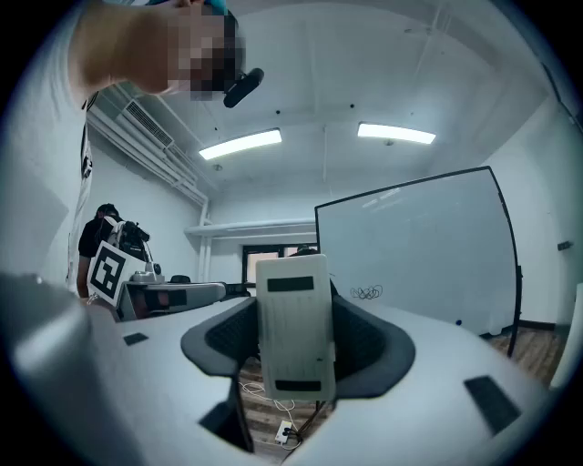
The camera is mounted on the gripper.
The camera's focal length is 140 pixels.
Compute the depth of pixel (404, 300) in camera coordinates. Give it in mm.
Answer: 552 mm
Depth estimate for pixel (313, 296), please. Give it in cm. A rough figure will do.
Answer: 8 cm
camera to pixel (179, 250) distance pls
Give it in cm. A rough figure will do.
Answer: 238 cm
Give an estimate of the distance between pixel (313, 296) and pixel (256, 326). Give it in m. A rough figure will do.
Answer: 0.05 m
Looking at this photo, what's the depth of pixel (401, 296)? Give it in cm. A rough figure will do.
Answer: 57 cm
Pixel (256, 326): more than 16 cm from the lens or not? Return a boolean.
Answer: false
